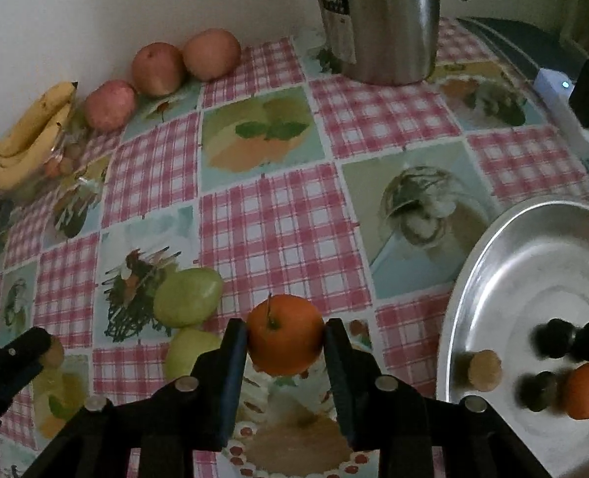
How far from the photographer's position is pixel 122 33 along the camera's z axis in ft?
0.983

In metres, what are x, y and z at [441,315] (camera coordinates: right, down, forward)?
(0.099, 0.050, 0.181)

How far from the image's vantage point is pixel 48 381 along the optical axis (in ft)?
0.708

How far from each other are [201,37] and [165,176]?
19.0cm

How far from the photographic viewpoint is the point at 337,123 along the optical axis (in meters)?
0.265

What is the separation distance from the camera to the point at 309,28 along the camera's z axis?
358mm

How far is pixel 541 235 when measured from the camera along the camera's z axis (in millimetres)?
174

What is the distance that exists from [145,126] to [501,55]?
477mm

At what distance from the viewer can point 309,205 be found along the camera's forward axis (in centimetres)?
23.6

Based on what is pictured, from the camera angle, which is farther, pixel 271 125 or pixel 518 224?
pixel 271 125

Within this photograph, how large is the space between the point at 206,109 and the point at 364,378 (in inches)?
12.83

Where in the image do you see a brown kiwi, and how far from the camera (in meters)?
[485,368], 0.146 meters

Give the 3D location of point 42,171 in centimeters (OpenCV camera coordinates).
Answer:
(-36.5, -10.3, 32.0)

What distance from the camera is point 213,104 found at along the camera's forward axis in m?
0.317

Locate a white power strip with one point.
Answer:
[568,115]

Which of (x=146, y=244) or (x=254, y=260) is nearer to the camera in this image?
(x=254, y=260)

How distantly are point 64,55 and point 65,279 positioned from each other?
1.092 feet

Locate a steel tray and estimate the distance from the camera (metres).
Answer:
(505,256), 0.176 metres

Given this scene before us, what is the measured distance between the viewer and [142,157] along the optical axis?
0.306m

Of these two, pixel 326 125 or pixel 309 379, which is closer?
pixel 309 379
